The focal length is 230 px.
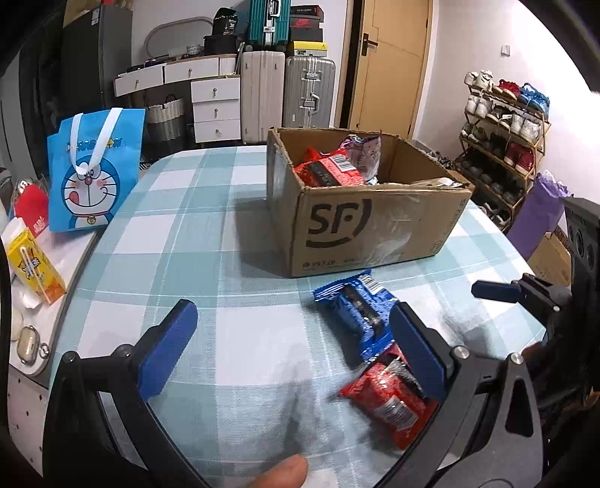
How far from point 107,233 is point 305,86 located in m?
1.536

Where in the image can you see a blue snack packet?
(356, 312)

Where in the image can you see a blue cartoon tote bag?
(94, 173)

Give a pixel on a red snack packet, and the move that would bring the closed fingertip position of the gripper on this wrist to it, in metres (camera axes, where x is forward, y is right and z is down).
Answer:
(390,402), offset (-0.016, 0.066, 0.078)

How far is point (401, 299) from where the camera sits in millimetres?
212

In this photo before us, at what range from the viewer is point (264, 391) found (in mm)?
143

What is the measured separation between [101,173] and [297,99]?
4.659ft

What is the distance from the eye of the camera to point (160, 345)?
69mm

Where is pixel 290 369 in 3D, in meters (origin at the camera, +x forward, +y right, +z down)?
(0.158, -0.002, 0.105)

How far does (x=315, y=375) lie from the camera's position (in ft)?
0.509

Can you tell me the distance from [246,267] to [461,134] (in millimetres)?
1830

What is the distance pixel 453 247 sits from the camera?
28.0cm

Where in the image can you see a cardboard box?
(375, 225)

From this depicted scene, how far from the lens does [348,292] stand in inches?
7.27

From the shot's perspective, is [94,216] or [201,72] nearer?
[94,216]

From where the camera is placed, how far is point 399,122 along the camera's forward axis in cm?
202.3

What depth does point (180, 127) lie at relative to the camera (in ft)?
4.818

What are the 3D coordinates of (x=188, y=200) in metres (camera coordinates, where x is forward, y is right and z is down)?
(0.324, -0.158, -0.053)

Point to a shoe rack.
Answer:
[503,146]

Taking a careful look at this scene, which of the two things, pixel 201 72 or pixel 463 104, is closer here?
pixel 201 72

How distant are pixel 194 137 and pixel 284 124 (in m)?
0.686

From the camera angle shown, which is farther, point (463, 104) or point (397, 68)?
point (397, 68)

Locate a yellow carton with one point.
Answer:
[34,270]
